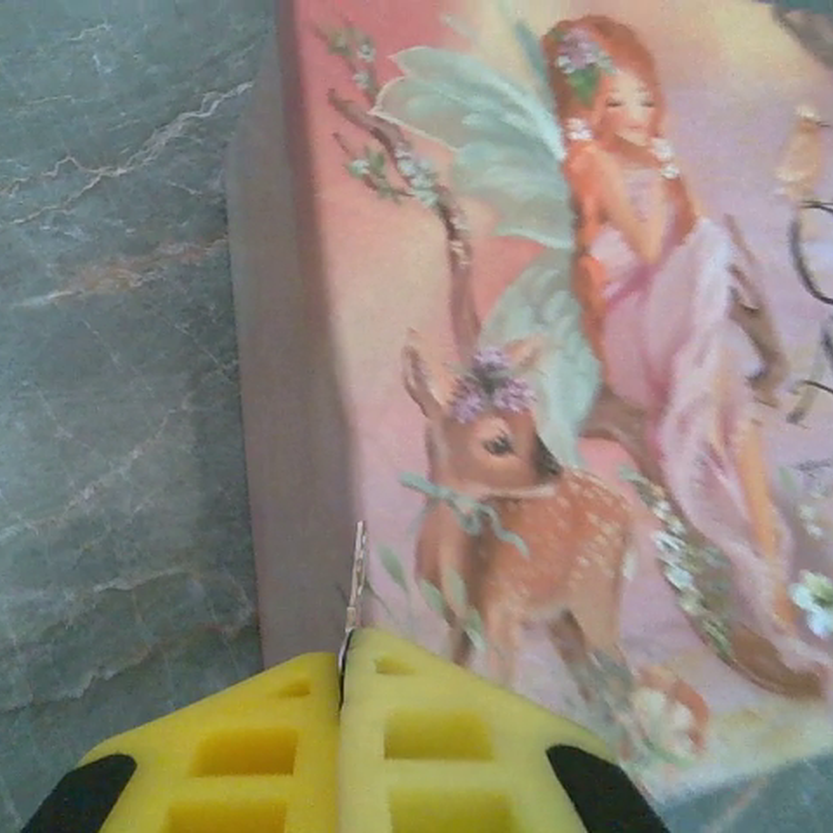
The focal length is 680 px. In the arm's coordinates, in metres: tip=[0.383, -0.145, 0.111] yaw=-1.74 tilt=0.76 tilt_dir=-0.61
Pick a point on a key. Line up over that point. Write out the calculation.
Key: at (354, 585)
Going straight down, the gripper lands at: (209, 622)
Gap right in the image ≈ 0.007 m
Gap up in the image ≈ 0.011 m
Image right, in the arm's axes = (cos(yaw), sin(yaw)) = (cos(-1.74), sin(-1.74)) = (-0.168, -0.986)
Image up, in the arm's axes = (-sin(yaw), cos(yaw)) = (0.986, -0.168)
Move = gap right · image right + gap up · image up = 0.007 · (-0.168, -0.986) + 0.011 · (0.986, -0.168) = (0.010, -0.009) m
Goal = tip + move = (0.383, -0.145) + (0.010, -0.009) = (0.393, -0.154) m
Distance to move = √(0.010² + (-0.009)²) = 0.013 m
Lined up to begin with (within 0.02 m)? 0.013 < 0.02, so yes
